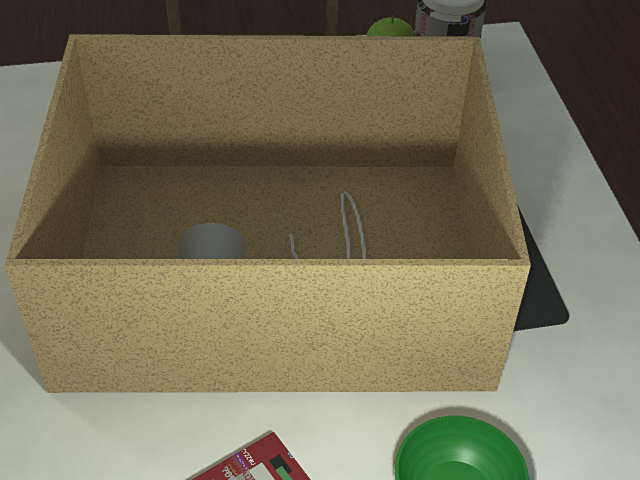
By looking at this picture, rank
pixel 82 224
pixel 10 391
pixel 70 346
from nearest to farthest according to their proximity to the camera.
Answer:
pixel 70 346 → pixel 10 391 → pixel 82 224

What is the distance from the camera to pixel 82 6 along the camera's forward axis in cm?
243.4

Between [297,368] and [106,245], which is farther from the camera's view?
[106,245]

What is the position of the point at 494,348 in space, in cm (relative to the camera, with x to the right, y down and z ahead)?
(14.8, 9.2, 80.6)

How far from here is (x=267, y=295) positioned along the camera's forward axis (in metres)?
0.750

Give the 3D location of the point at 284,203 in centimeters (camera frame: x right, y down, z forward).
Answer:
(-3.8, -3.9, 100.7)

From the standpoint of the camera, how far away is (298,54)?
3.078 feet

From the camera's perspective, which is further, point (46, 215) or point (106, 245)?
point (106, 245)

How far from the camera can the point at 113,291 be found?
744 millimetres

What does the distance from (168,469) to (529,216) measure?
1.516 feet

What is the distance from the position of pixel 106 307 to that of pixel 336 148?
1.192 feet

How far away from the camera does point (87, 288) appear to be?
0.740 meters

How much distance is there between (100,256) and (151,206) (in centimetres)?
8.3

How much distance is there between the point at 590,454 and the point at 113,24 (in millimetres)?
1882

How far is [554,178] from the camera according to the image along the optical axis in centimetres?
105.0

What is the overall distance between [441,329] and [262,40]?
1.117 ft

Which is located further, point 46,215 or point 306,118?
point 306,118

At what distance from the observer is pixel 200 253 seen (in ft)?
2.864

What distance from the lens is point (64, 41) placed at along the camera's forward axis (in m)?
2.329

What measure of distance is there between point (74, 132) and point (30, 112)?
22.3 cm

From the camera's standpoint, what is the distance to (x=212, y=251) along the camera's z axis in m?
0.874

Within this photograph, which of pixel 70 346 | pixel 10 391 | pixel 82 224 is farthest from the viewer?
pixel 82 224

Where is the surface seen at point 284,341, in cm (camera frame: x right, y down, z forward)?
(-3.0, 8.5, 79.4)
